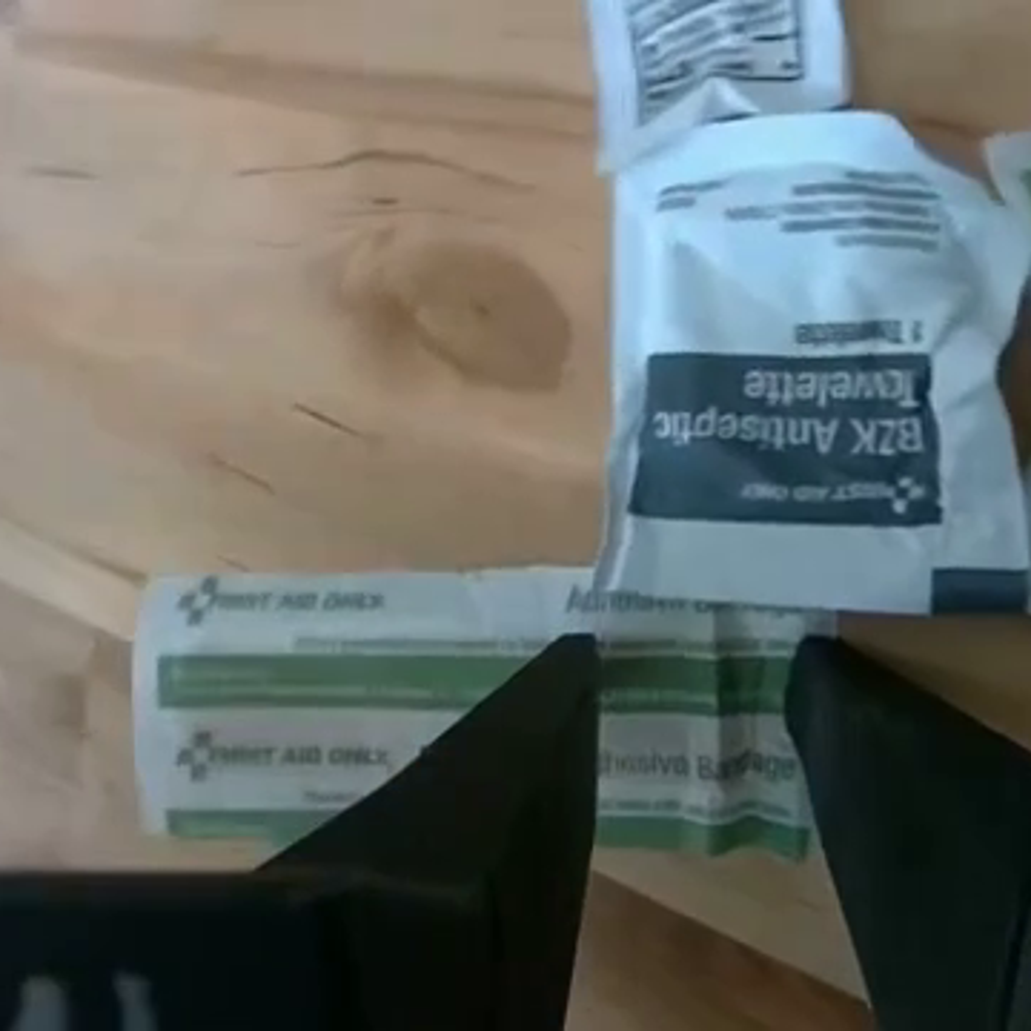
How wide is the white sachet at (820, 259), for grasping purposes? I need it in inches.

Approx. 1.5 in.

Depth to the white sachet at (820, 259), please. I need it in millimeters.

Approx. 93 mm.

